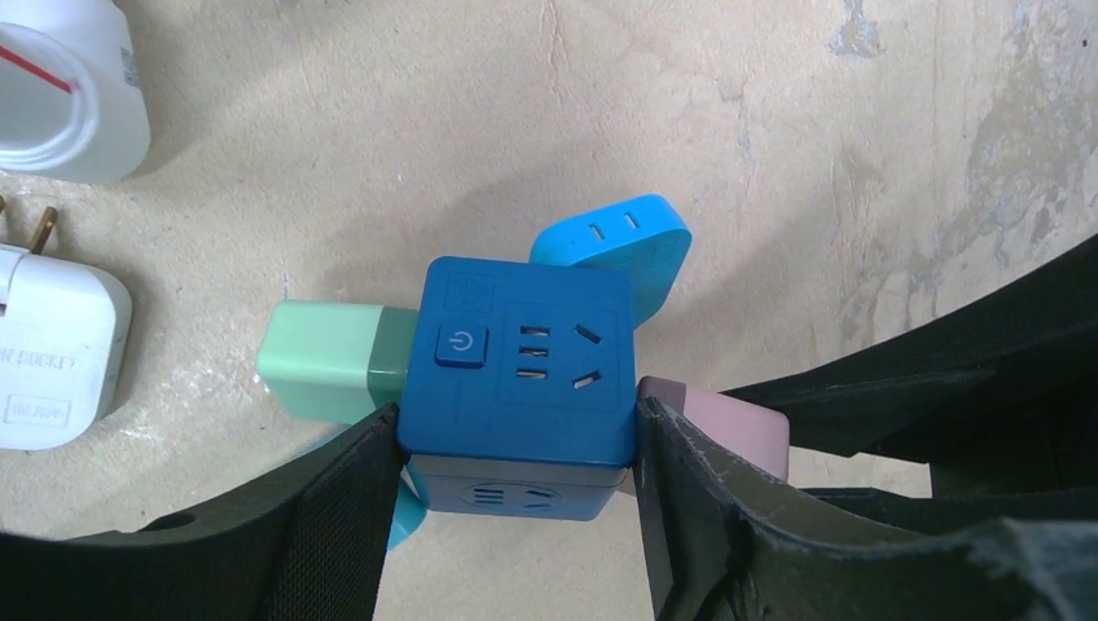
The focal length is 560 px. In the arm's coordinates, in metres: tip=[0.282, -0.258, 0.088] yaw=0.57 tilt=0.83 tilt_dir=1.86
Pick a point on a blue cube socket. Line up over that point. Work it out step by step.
Blue cube socket: at (515, 434)
Going straight down, the gripper lands at: (527, 406)
Offset right in the picture ≈ -0.006 m
Offset up in the picture ≈ -0.003 m
Picture right, in the arm's axes = (cos(yaw), sin(yaw)) = (cos(0.57), sin(0.57)) = (0.842, 0.540)
Picture up, in the arm's axes = (-sin(yaw), cos(yaw)) = (-0.540, 0.842)
Move = offset right × picture right + offset up × picture up = -0.006 × (0.842, 0.540) + (-0.003) × (-0.540, 0.842) = (-0.003, -0.006) m
Target = tip + move = (0.282, -0.258) + (-0.003, -0.006) = (0.279, -0.264) m
Distance to move = √((-0.003)² + (-0.006)²) = 0.007 m
Already lined up (within 0.02 m)? 0.007 < 0.02, so yes
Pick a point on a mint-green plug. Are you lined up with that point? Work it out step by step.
Mint-green plug: at (333, 356)
Going straight down, the gripper lands at: (527, 406)
Offset right in the picture ≈ -0.049 m
Offset up in the picture ≈ 0.012 m
Picture right, in the arm's axes = (cos(yaw), sin(yaw)) = (cos(0.57), sin(0.57)) = (0.842, 0.540)
Picture up, in the arm's axes = (-sin(yaw), cos(yaw)) = (-0.540, 0.842)
Move = offset right × picture right + offset up × picture up = -0.049 × (0.842, 0.540) + 0.012 × (-0.540, 0.842) = (-0.048, -0.016) m
Target = tip + move = (0.282, -0.258) + (-0.048, -0.016) = (0.234, -0.274) m
Distance to move = √((-0.048)² + (-0.016)²) = 0.051 m
Lined up (within 0.02 m)? 0.051 ≥ 0.02, so no
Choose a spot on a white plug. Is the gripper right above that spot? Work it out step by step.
White plug: at (62, 298)
Going straight down, the gripper lands at: (527, 406)
Offset right in the picture ≈ -0.125 m
Offset up in the picture ≈ 0.028 m
Picture right, in the arm's axes = (cos(yaw), sin(yaw)) = (cos(0.57), sin(0.57)) = (0.842, 0.540)
Picture up, in the arm's axes = (-sin(yaw), cos(yaw)) = (-0.540, 0.842)
Move = offset right × picture right + offset up × picture up = -0.125 × (0.842, 0.540) + 0.028 × (-0.540, 0.842) = (-0.120, -0.044) m
Target = tip + move = (0.282, -0.258) + (-0.120, -0.044) = (0.162, -0.302) m
Distance to move = √((-0.120)² + (-0.044)²) = 0.128 m
Lined up (within 0.02 m)? 0.128 ≥ 0.02, so no
